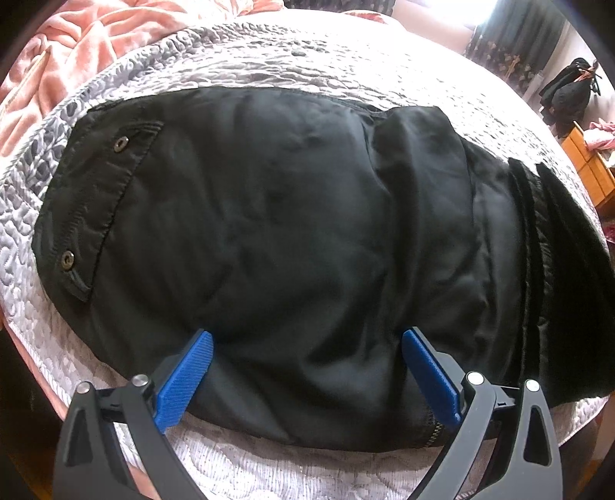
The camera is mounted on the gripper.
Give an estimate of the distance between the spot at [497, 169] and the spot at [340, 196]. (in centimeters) 16.9 cm
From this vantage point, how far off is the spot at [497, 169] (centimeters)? 15.3 cm
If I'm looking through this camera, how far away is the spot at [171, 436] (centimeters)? 10.1 cm
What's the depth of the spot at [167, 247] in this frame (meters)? 0.111 m
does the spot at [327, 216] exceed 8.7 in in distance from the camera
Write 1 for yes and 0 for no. 0
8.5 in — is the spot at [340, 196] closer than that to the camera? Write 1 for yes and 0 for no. 1
